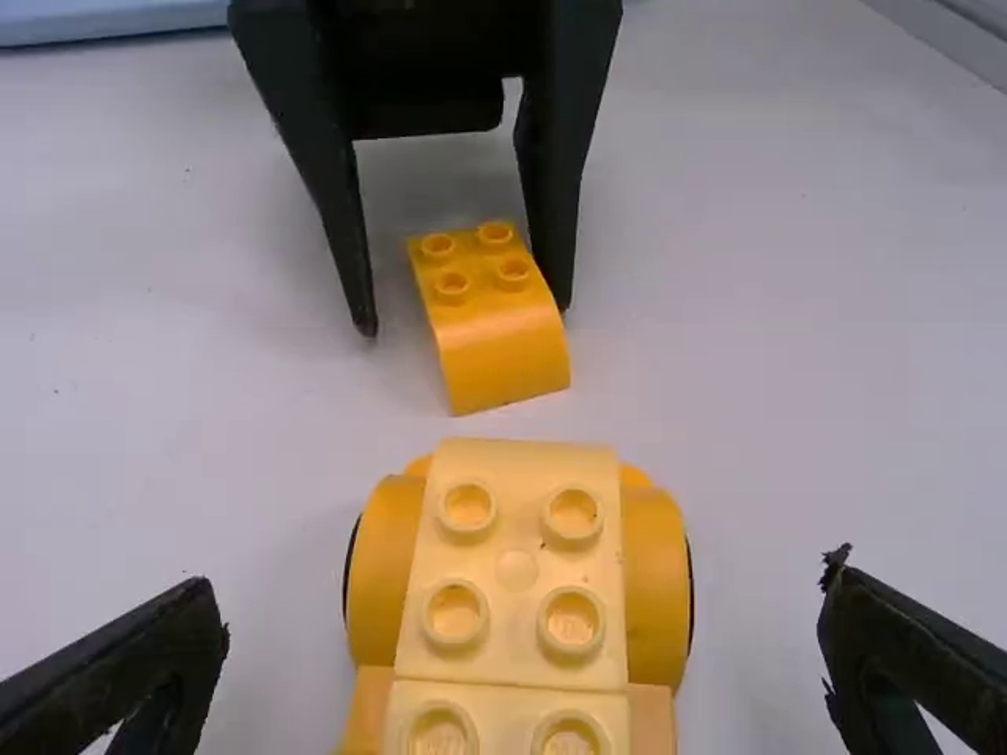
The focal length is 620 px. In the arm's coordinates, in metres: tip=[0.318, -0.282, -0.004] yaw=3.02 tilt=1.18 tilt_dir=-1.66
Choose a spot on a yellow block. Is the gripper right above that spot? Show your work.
Yellow block: pixel (488, 298)
Where the gripper would land: (520, 606)
Offset right in the image ≈ -0.008 m
Offset up in the image ≈ 0.084 m
Image right, in the arm's axes = (cos(yaw), sin(yaw)) = (cos(3.02), sin(3.02)) = (-0.993, 0.121)
Image up, in the arm's axes = (-sin(yaw), cos(yaw)) = (-0.121, -0.993)
Move = offset right × image right + offset up × image up = -0.008 × (-0.993, 0.121) + 0.084 × (-0.121, -0.993) = (-0.002, -0.084) m
Target = tip + move = (0.318, -0.282) + (-0.002, -0.084) = (0.316, -0.366) m
Distance to move = √((-0.002)² + (-0.084)²) = 0.084 m
Lined up (within 0.02 m)? 0.084 ≥ 0.02, so no
